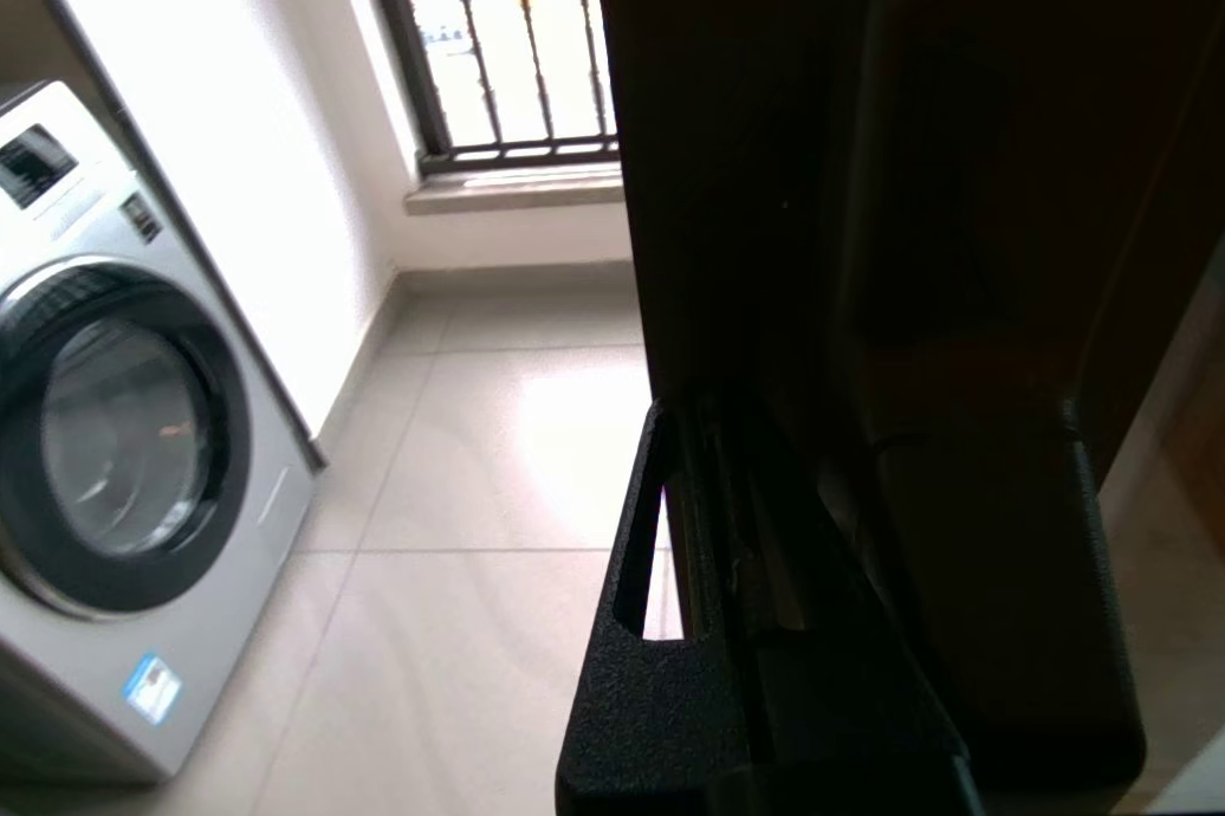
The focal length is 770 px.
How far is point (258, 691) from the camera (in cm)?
125.8
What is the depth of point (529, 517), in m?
1.437
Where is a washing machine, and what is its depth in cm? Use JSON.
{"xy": [103, 465], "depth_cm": 98.9}
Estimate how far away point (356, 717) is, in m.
1.213
